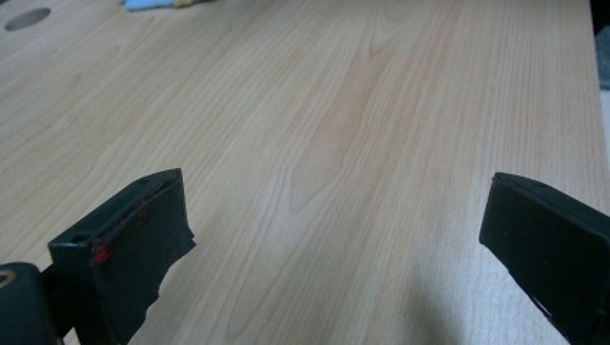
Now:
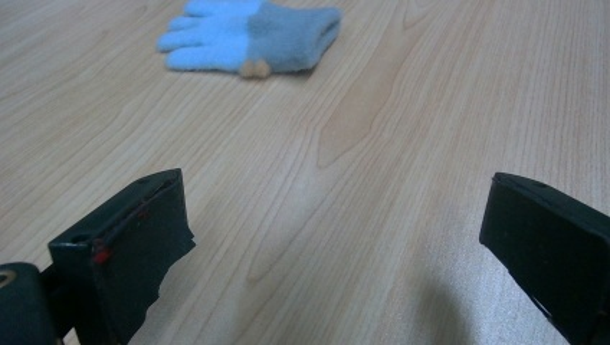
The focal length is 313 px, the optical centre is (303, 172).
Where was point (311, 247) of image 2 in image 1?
[286, 297]
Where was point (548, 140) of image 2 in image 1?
[512, 166]
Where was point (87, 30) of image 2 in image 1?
[60, 76]
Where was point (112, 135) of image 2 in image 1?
[89, 188]
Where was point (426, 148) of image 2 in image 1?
[395, 183]
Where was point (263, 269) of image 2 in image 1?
[241, 323]
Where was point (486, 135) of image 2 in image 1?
[453, 165]
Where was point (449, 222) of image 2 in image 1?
[419, 260]
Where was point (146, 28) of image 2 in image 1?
[119, 69]
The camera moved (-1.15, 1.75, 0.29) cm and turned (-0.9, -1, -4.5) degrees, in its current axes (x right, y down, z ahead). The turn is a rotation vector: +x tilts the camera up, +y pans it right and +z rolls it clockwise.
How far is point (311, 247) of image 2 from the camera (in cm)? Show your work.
In image 1: (286, 297)
Lens distortion: small
With the camera's turn undone = (286, 297) rotated by (0.9, 1, 4.5) degrees = (282, 290)
Shift in y = 290 − 247 = 43 px
Pixels from centre = 290 − 172 = 118 px
Depth = (focal length × move down − pixels from centre × move ahead) ÷ shift = (313 × 1.75 − 118 × 0.29) ÷ 43 = (547.75 − 34.22) ÷ 43 = 513.53 ÷ 43 = 11.9 cm
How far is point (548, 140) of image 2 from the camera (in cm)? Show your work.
In image 1: (512, 166)
Lens distortion: small
With the camera's turn undone = (512, 166) rotated by (0.9, 1, 4.5) degrees = (520, 178)
Shift in y = 178 − 140 = 38 px
Pixels from centre = 178 − 172 = 6 px
Depth = (focal length × move down − pixels from centre × move ahead) ÷ shift = (313 × 1.75 − 6 × 0.29) ÷ 38 = (547.75 − 1.74) ÷ 38 = 546.01 ÷ 38 = 14.4 cm
